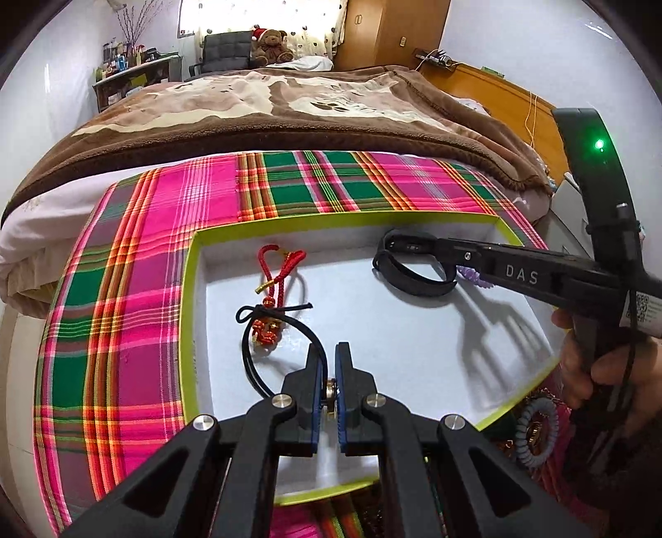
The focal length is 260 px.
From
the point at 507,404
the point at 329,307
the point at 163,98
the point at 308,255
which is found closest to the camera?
the point at 507,404

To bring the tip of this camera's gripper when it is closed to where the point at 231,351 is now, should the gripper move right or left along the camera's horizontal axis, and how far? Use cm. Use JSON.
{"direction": "left", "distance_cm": 5.3}

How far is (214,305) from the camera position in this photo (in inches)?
5.83

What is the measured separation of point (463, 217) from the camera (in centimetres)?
20.4

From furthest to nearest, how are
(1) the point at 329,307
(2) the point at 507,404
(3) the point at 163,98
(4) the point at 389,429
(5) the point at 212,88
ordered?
(5) the point at 212,88, (3) the point at 163,98, (1) the point at 329,307, (2) the point at 507,404, (4) the point at 389,429

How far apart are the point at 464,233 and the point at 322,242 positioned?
0.142 meters

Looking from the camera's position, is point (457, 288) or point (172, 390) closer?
point (172, 390)

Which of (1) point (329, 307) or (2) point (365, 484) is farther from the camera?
(1) point (329, 307)

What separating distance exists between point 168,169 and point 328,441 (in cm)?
31.0

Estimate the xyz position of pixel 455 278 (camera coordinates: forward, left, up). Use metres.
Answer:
(0.176, -0.097, 0.005)

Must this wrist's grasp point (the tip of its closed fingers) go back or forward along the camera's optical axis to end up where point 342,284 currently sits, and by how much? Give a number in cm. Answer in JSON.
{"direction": "forward", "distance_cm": 4.0}

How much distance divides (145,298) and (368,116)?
768mm

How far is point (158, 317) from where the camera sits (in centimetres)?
13.7

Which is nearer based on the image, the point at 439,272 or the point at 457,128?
the point at 439,272

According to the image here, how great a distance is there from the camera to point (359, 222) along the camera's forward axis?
0.582ft

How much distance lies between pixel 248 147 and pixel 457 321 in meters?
0.394

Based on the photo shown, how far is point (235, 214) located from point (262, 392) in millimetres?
148

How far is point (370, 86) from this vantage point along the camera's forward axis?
1112 millimetres

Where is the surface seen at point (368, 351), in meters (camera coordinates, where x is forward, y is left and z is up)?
(0.144, -0.025, -0.039)

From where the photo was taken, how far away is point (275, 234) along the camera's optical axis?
6.42 inches

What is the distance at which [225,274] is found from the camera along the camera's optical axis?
6.37 inches

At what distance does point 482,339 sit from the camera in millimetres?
159

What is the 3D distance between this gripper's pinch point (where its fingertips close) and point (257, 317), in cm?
4.2

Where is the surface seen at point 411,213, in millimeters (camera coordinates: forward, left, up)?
(186, -66, 56)

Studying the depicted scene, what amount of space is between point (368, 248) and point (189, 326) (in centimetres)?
13.7

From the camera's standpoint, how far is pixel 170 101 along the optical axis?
1.937ft

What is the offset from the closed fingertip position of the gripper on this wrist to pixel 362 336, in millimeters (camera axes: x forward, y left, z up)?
(19, -21, 4)
